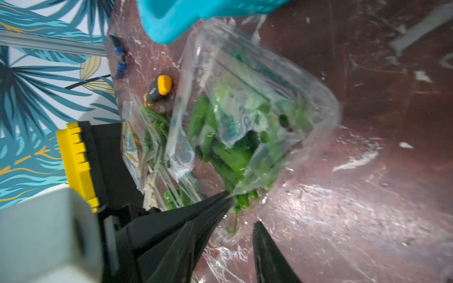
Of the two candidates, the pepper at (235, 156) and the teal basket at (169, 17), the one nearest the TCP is the pepper.
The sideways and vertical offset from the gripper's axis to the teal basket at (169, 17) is 31 mm left and 105 mm up.
